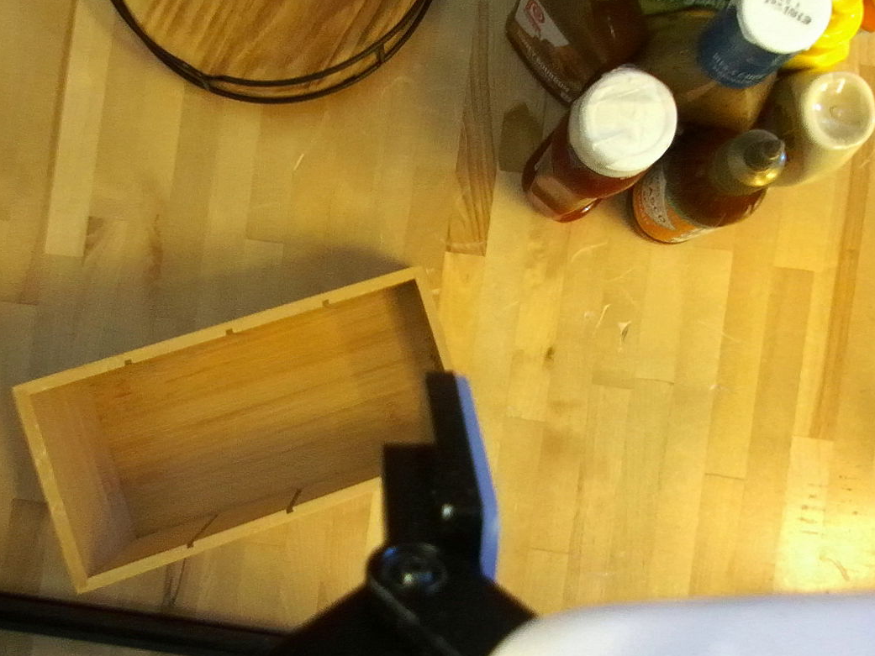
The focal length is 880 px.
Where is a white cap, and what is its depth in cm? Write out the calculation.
Pixel: (624, 111)
Edges: (584, 162), (663, 84)
Span in the image = sqrt((663 - 584)^2 + (162 - 84)^2) = 111 px
Real span: about 5.8 cm
Distance = focal length * real span / span in the image = 880 * 5.8 / 111 = 46.0 cm
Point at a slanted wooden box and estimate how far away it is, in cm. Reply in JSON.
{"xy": [209, 432], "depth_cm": 61.4}
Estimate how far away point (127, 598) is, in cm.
62.0
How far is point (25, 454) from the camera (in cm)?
62.7
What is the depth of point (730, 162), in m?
0.46
